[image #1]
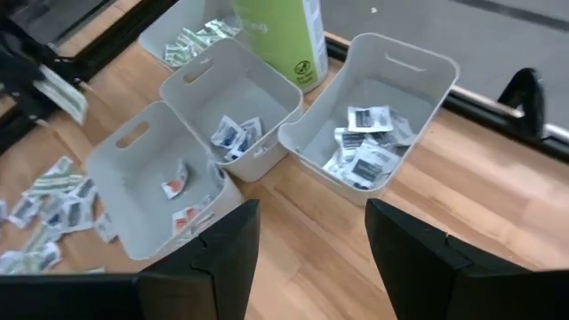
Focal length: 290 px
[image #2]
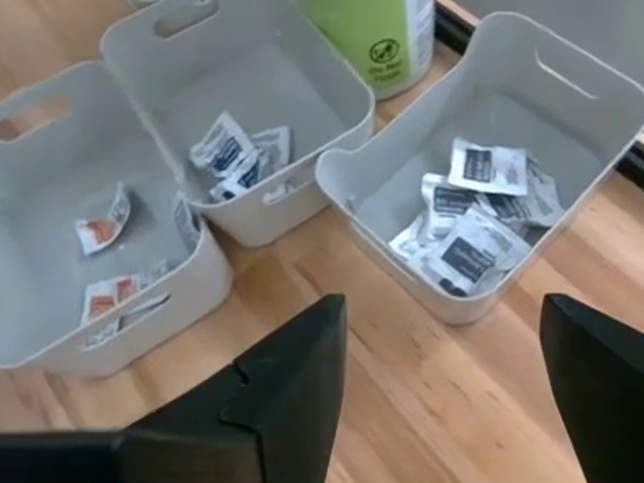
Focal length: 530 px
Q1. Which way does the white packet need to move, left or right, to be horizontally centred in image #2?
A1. left

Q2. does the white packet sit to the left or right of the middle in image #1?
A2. right

